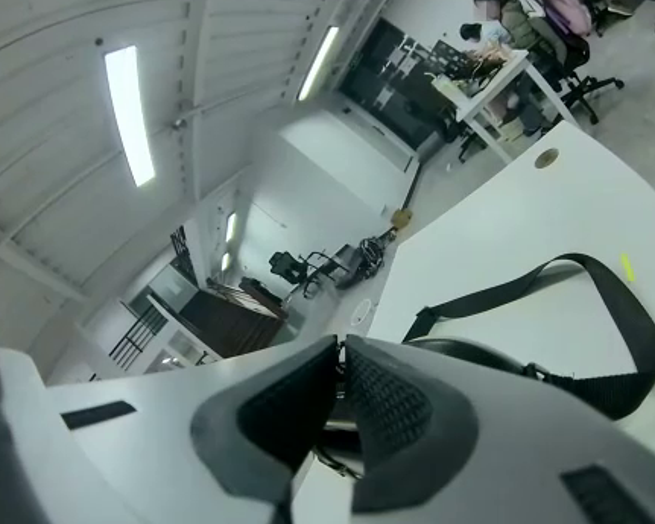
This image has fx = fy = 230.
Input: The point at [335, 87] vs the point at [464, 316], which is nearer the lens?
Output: the point at [464, 316]
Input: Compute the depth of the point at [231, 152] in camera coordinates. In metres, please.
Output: 3.26 metres
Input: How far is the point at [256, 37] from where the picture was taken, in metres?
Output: 1.74 metres
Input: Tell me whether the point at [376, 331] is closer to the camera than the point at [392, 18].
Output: yes
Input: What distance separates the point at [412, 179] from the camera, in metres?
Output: 3.97 metres
